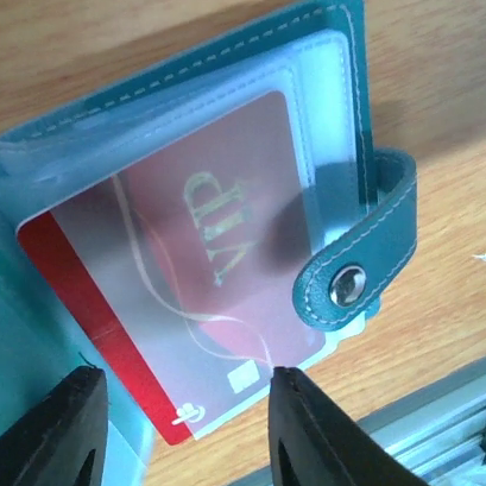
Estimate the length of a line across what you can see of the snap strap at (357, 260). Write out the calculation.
Actual size: about 4.3 cm
Opposite edges: (315, 329), (415, 168)
Apparent size = sqrt((415 - 315)^2 + (329 - 168)^2) = 190 px
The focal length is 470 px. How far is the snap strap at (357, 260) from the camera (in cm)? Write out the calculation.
Depth = focal length * actual size / apparent size = 470 * 4.3 / 190 = 10.6 cm
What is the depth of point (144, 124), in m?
0.079
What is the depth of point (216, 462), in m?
0.181
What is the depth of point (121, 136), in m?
0.078
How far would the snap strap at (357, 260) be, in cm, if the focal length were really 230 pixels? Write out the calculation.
Depth = focal length * actual size / apparent size = 230 * 4.3 / 190 = 5.2 cm
